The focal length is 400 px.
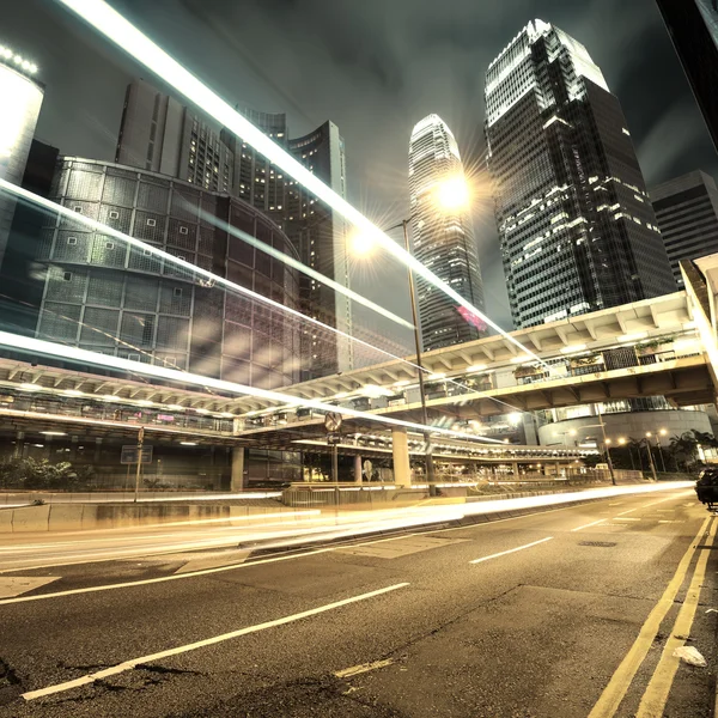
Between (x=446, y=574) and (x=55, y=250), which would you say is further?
(x=55, y=250)

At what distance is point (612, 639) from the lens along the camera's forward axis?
4129mm

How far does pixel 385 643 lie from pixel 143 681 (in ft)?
7.26

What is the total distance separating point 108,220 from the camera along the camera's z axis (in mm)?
71250

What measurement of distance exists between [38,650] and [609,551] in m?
10.7

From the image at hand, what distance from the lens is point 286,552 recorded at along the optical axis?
33.7 ft

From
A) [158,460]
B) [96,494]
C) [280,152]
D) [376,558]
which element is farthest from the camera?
[158,460]

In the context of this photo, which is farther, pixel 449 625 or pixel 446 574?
pixel 446 574

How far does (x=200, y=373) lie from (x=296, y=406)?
112ft

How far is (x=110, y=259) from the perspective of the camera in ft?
222

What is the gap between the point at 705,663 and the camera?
3459 millimetres

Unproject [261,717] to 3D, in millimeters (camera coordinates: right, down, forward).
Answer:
(-659, 2422, 2686)

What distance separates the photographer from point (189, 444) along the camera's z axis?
2210 inches

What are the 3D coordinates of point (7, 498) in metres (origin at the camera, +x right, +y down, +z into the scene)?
(-23.13, 9.18, 26.17)

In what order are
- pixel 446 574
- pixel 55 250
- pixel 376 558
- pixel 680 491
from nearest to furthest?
pixel 446 574, pixel 376 558, pixel 680 491, pixel 55 250

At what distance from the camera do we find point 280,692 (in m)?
3.06

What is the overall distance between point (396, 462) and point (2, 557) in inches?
1203

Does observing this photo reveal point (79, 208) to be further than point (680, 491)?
Yes

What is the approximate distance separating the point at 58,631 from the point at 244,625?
2.06m

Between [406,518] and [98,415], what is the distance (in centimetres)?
3701

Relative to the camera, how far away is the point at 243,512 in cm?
1922

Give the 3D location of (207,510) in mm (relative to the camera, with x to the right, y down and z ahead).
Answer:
(-7160, 7160, 18797)

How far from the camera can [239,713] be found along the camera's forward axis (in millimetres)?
2736
